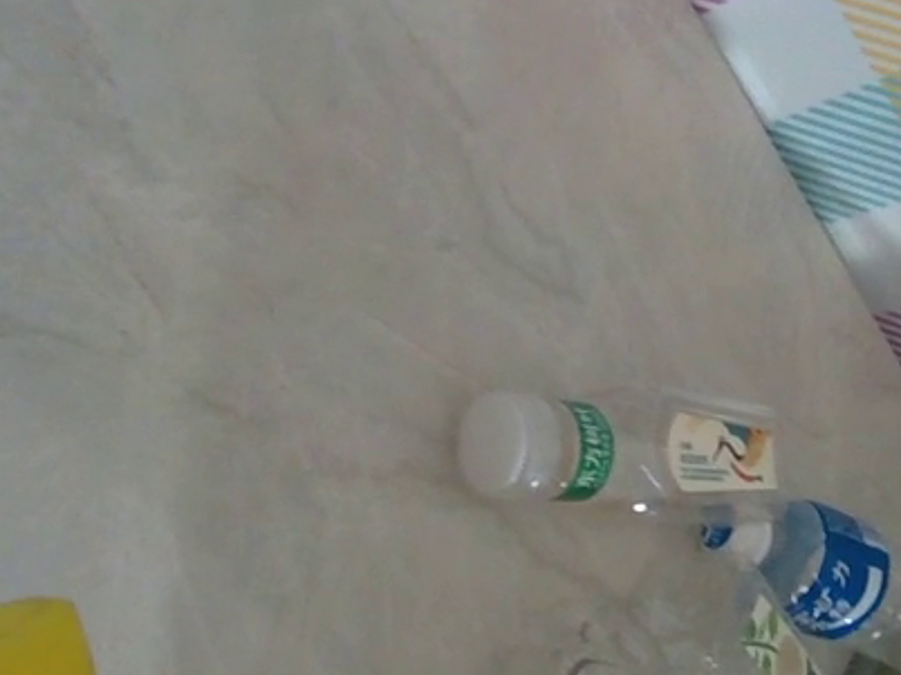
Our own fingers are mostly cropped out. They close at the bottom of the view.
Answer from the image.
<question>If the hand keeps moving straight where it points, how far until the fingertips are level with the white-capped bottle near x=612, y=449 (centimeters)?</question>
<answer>Close to 21.6 centimeters.</answer>
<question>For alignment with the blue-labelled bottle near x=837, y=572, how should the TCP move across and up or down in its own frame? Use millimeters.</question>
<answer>Go 155 millimeters to the right and 231 millimeters down.</answer>
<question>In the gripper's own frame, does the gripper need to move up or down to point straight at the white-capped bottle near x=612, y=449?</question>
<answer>To aim directly at the white-capped bottle near x=612, y=449, the end effector must shift, in its own frame, down.</answer>
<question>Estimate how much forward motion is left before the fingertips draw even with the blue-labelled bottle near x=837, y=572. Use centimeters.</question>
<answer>26.0 centimeters in the pointing direction.</answer>
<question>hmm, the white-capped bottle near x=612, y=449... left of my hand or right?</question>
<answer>That's right.</answer>
